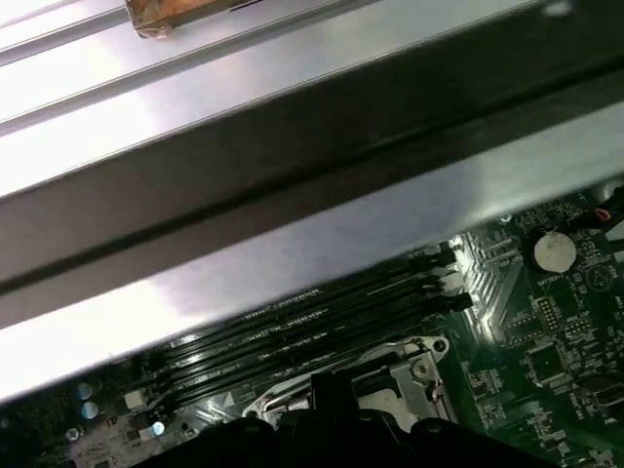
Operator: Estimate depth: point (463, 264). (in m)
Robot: I'd say 0.186 metres.
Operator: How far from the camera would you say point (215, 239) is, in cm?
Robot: About 3.8 centimetres.
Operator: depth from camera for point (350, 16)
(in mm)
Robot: Approximately 217 millimetres.
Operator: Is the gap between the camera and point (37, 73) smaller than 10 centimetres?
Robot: No
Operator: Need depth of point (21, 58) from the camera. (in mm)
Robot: 215 millimetres.
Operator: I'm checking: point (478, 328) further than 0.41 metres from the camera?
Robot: No
